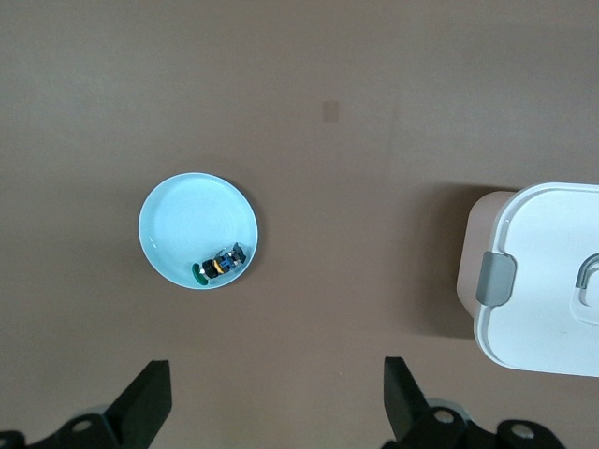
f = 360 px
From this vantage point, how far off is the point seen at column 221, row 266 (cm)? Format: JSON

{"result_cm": 55.8}

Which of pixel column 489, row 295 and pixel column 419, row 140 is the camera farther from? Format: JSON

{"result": "pixel column 419, row 140"}

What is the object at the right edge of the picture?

It's a white lidded container with a grey latch on its side.

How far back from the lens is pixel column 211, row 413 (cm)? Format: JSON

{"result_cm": 64.2}

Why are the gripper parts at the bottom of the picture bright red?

They aren't red; the gripper parts at the bottom are black.

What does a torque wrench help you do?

It helps you tighten a bolt or nut to a specific torque.

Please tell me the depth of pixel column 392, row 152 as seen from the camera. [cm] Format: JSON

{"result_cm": 54.8}

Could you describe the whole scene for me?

A light blue plate holding a small multicoloured object sits on a plain brownish-grey surface. A white container with a closed lid and grey fittings is partly visible on the right, and black gripper parts reach in from the bottom.

